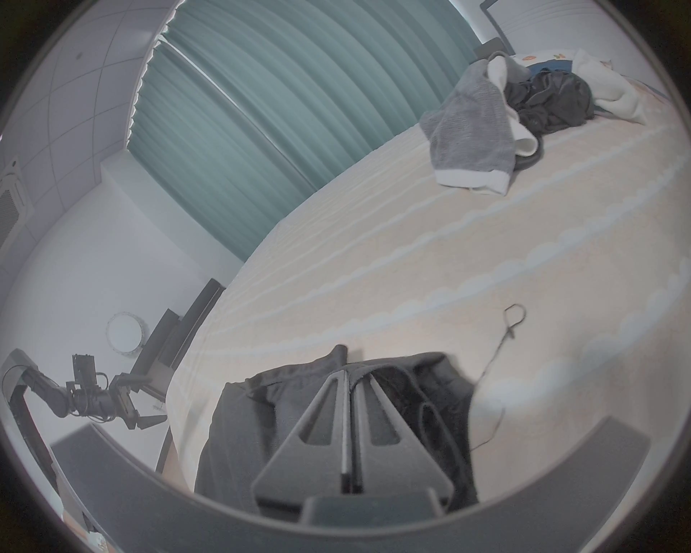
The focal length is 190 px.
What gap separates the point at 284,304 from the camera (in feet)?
1.030

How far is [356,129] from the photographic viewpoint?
1148 mm

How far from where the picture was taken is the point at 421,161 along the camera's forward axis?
13.40 inches

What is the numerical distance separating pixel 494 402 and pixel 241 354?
36.6cm

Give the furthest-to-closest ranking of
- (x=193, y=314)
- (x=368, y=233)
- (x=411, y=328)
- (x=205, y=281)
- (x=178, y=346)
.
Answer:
1. (x=205, y=281)
2. (x=193, y=314)
3. (x=178, y=346)
4. (x=368, y=233)
5. (x=411, y=328)

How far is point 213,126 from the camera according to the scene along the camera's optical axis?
1182 millimetres

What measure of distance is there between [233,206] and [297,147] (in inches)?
41.26

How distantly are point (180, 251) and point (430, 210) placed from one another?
8.793 feet

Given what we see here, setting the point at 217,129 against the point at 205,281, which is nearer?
the point at 217,129

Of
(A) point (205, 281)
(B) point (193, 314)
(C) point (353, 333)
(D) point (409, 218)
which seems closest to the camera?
(C) point (353, 333)

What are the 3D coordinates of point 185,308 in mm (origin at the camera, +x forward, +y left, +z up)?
(1827, 1949, -387)

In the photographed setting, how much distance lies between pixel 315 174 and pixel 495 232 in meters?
1.618

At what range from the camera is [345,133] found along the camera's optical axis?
1.178m

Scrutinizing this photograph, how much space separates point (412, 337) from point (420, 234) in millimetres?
121

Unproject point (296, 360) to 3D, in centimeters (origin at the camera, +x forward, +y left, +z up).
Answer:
(19.7, 5.5, -9.4)

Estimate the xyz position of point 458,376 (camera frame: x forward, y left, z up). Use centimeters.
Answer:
(8.7, -6.3, -5.6)

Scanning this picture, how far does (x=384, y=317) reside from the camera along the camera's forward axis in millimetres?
158

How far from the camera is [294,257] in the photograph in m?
0.456

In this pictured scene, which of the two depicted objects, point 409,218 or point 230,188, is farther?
point 230,188

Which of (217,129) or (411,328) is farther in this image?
(217,129)

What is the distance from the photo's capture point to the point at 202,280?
2.084 meters

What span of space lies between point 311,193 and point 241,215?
3.043 feet

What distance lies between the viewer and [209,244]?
6.986ft
